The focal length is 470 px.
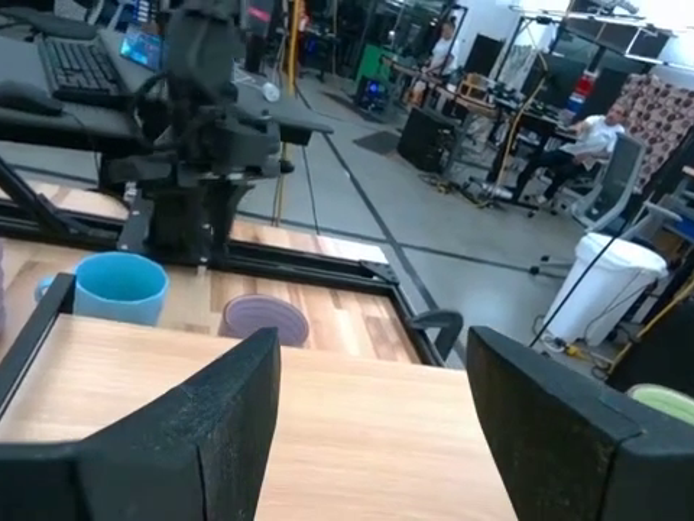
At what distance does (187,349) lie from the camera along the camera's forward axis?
0.34 metres

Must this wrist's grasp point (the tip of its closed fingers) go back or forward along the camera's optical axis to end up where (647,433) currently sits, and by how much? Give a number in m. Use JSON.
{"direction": "back", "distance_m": 0.049}

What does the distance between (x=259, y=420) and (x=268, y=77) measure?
1.19 m

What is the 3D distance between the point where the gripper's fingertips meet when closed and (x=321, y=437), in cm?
22.1

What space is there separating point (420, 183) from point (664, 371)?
119.35 inches

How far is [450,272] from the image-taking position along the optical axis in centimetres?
315.3

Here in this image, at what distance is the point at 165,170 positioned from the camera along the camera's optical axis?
0.42 meters

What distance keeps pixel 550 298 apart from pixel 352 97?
356.2 centimetres

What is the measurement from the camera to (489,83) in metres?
4.85

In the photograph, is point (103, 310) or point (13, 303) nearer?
point (103, 310)

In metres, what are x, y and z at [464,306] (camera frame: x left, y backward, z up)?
(-0.699, -2.805, -0.272)

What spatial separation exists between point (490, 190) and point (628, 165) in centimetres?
160.9

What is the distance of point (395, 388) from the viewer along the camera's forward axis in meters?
0.38

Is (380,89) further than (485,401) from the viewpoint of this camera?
Yes

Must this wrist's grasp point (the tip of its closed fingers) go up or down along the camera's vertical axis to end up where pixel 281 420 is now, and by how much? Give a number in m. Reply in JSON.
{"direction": "down", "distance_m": 0.087}

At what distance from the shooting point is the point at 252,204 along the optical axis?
9.725ft

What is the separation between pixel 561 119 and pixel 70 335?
4778 mm

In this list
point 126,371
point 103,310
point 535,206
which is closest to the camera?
point 126,371

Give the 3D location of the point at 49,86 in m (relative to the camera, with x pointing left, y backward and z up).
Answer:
(0.600, -0.923, 0.352)

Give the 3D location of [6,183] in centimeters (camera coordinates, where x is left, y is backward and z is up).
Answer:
(42.3, -56.5, 9.6)

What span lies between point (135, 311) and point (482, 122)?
16.702ft

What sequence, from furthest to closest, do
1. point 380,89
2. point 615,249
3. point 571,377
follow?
point 380,89 > point 615,249 > point 571,377

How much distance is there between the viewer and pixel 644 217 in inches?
123.06

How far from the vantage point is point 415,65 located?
539.9 cm

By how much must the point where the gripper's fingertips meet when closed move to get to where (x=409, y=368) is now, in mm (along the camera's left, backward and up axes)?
(-47, -302, -75)

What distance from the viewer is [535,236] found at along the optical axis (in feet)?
14.79

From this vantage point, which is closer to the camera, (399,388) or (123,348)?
(123,348)
